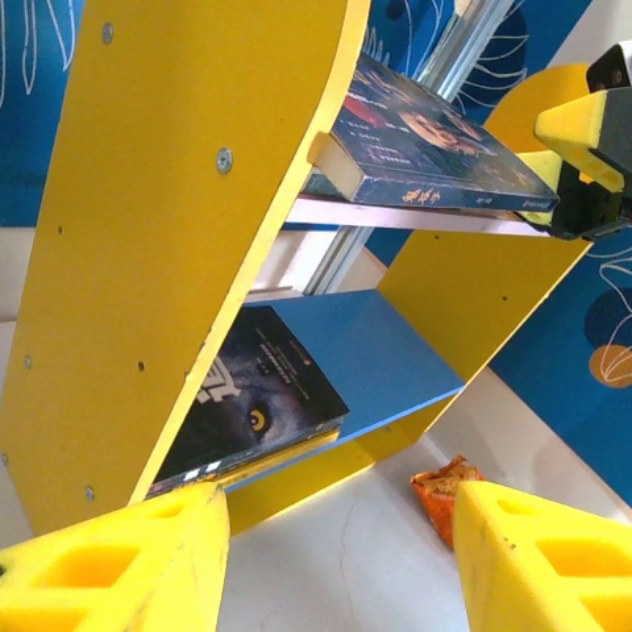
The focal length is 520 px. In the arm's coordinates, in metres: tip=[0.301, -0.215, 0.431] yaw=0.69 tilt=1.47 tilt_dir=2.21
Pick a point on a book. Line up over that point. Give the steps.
Book: at (266, 402)
Spot straight below the gripper: below the picture
Gap right in the picture ≈ 0.043 m
Gap up in the picture ≈ 0.273 m
Picture right, in the arm's axes = (cos(yaw), sin(yaw)) = (cos(0.69), sin(0.69)) = (0.771, 0.637)
Picture up, in the arm's axes = (-sin(yaw), cos(yaw)) = (-0.637, 0.771)
Move = gap right · picture right + gap up · picture up = 0.043 · (0.771, 0.637) + 0.273 · (-0.637, 0.771) = (-0.141, 0.238) m
Target = tip + move = (0.301, -0.215) + (-0.141, 0.238) = (0.160, 0.023) m
Length of the move = √((-0.141)² + 0.238²) = 0.277 m
Lined up already (within 0.02 m)? 0.277 ≥ 0.02, so no
